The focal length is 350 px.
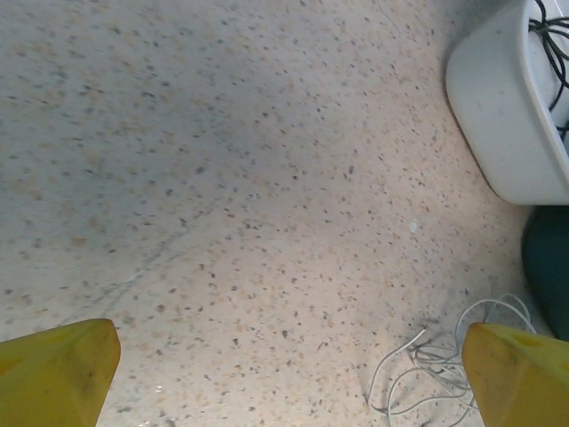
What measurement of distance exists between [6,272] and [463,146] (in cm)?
29.4

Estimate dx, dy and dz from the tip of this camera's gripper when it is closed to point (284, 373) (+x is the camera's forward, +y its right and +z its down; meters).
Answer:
(0.091, -0.001, 0.051)

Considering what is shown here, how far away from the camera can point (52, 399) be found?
7.0 centimetres

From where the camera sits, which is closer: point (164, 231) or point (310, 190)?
point (164, 231)

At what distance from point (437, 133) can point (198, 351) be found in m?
0.22

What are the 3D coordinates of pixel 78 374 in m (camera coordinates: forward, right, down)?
(0.078, -0.047, 0.037)

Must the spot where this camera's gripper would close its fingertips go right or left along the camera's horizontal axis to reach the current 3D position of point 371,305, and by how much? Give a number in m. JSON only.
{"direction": "right", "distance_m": 0.053}

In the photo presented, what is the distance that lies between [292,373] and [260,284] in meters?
0.05

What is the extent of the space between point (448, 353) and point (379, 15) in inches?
9.56

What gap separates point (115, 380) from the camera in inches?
5.77

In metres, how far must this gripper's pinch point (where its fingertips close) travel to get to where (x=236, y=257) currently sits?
0.09

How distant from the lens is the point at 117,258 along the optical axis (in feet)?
0.49

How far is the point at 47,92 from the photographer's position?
0.14m

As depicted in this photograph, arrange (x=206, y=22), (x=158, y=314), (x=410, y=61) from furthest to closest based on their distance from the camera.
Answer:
(x=410, y=61)
(x=206, y=22)
(x=158, y=314)

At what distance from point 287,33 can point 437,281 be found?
0.19 metres

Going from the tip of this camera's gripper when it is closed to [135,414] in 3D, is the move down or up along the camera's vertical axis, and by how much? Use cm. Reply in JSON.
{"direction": "down", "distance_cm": 5.4}

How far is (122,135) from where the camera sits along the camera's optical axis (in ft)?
0.51

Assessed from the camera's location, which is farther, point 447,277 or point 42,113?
point 447,277

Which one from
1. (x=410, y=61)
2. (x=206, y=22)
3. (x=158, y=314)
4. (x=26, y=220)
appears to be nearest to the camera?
(x=26, y=220)

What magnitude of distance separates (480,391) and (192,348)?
12.2 cm

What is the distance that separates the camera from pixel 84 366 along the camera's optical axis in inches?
3.15

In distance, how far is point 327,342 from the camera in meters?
0.20

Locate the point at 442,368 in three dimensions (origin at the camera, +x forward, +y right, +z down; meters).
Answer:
(0.241, 0.111, 0.109)

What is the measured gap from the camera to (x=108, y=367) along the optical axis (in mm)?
90

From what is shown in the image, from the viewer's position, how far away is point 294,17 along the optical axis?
0.20 metres

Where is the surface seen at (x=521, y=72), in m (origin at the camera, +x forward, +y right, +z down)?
(0.204, 0.142, -0.084)
